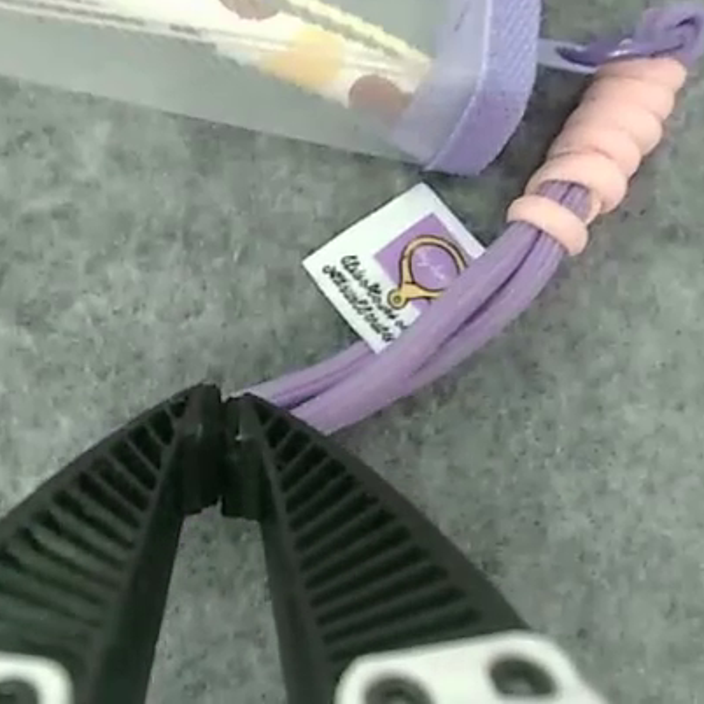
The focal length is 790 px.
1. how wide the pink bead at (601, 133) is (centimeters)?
Roughly 1.5 centimeters.
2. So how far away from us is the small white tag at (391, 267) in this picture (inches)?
Depth: 5.8 inches.
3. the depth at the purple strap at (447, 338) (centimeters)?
Estimated at 13.9 centimeters.
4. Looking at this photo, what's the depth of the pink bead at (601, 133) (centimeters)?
Depth: 14.5 centimeters.
